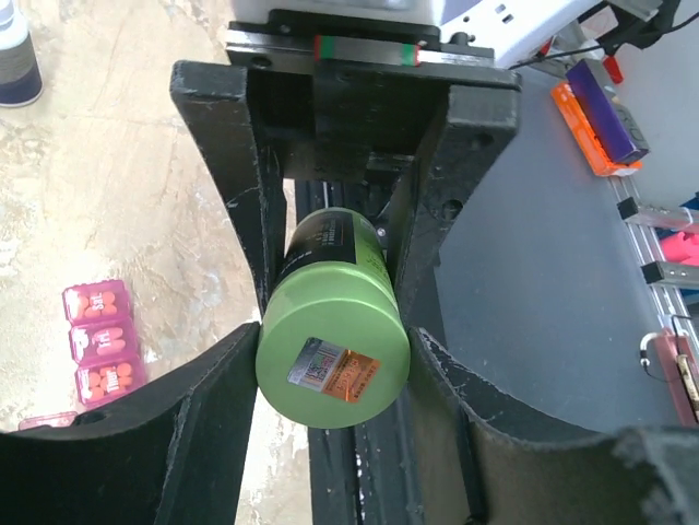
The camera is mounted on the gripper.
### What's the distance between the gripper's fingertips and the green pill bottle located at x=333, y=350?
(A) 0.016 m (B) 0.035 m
A

